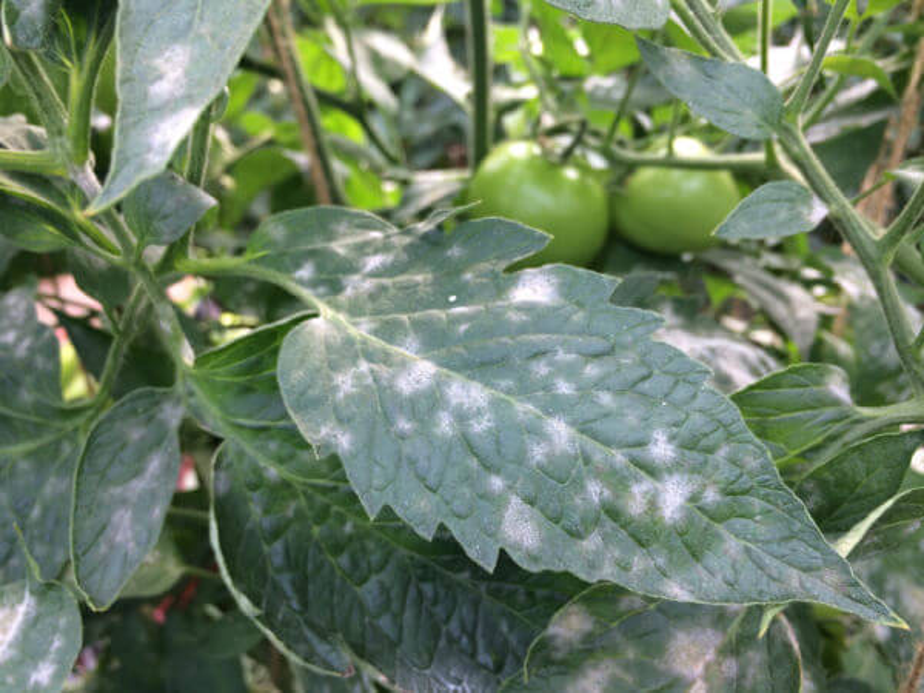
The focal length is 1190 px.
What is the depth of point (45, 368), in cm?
33.5
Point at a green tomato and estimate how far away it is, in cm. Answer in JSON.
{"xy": [544, 200], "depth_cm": 41.7}
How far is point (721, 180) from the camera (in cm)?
43.2
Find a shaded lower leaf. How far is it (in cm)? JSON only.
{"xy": [364, 579], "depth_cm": 29.9}
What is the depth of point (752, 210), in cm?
29.3
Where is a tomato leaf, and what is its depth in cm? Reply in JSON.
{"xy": [532, 416], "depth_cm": 26.5}
